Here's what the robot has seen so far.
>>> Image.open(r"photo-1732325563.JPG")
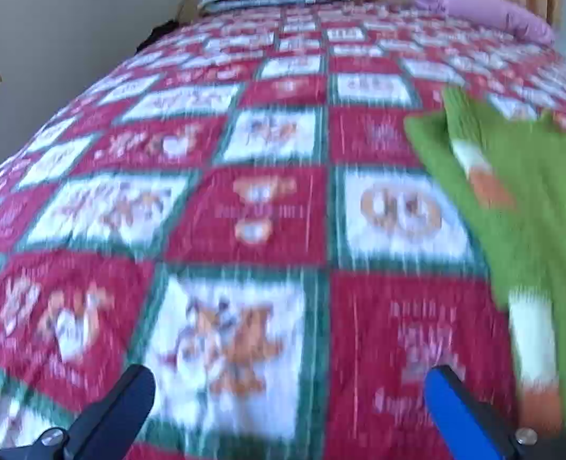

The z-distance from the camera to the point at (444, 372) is 92 mm.
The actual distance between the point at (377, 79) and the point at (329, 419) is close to 358 mm.
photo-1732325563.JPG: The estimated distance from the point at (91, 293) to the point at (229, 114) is 210 mm.
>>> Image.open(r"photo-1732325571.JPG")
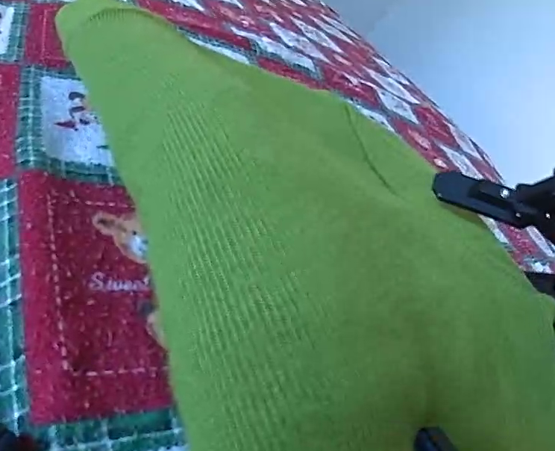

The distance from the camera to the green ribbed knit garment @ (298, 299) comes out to 101 mm.
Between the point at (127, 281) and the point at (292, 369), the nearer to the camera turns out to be the point at (292, 369).
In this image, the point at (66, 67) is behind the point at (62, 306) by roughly 100 mm.
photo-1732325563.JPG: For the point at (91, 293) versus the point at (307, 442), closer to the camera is the point at (307, 442).
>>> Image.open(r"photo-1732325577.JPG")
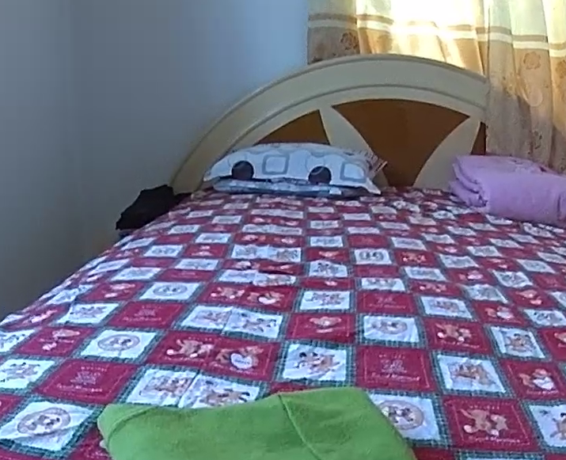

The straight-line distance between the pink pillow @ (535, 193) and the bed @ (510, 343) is 990 mm.
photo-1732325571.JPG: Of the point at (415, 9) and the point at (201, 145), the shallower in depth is the point at (201, 145).
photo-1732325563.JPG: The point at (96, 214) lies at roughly 209 mm from the camera.
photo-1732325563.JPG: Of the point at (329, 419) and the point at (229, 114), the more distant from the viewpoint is the point at (229, 114).
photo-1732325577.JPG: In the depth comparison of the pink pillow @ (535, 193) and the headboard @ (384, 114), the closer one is the pink pillow.
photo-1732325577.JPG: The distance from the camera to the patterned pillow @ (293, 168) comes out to 1643 mm.
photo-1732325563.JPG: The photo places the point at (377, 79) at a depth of 344 mm.
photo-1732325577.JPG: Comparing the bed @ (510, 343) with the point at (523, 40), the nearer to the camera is the bed @ (510, 343).
